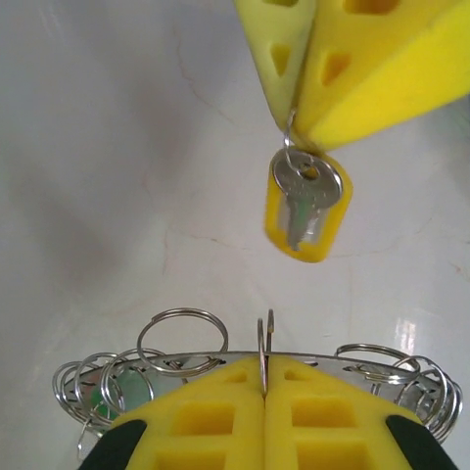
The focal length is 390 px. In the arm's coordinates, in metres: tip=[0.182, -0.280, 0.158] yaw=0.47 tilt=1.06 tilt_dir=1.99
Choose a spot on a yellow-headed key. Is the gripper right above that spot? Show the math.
Yellow-headed key: pixel (305, 208)
Going straight down, the gripper lands at: (247, 446)
Error right in the picture ≈ 0.008 m
Error up in the picture ≈ 0.031 m
Picture right, in the arm's axes = (cos(yaw), sin(yaw)) = (cos(0.47), sin(0.47)) = (0.892, 0.453)
Picture up, in the arm's axes = (-sin(yaw), cos(yaw)) = (-0.453, 0.892)
Move = error right × picture right + error up × picture up = 0.008 × (0.892, 0.453) + 0.031 × (-0.453, 0.892) = (-0.007, 0.031) m
Target = tip + move = (0.182, -0.280) + (-0.007, 0.031) = (0.175, -0.249) m
Distance to move = √((-0.007)² + 0.031²) = 0.032 m
Lined up (within 0.02 m)? 0.032 ≥ 0.02, so no
